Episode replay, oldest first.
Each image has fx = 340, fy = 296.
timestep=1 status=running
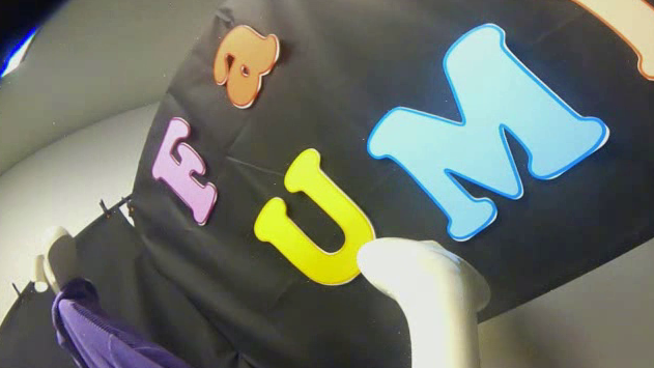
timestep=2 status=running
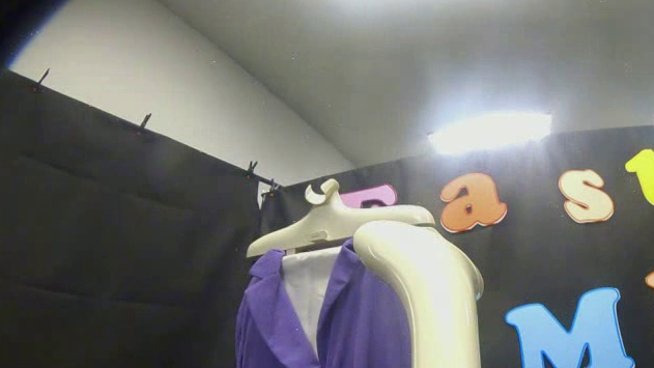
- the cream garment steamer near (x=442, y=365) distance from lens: 10.6 cm.
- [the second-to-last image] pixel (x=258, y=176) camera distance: 84.6 cm.
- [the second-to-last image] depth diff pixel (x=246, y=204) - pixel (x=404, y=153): 28.4 cm.
